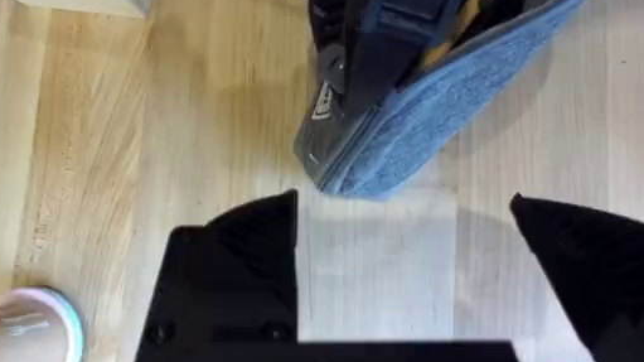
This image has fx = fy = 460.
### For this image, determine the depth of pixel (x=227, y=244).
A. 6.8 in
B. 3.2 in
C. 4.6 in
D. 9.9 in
A

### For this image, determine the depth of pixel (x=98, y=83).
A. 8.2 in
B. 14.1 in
B

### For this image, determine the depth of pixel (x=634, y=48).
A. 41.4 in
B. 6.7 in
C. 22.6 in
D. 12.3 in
D

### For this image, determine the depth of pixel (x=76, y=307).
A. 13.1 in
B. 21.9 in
A

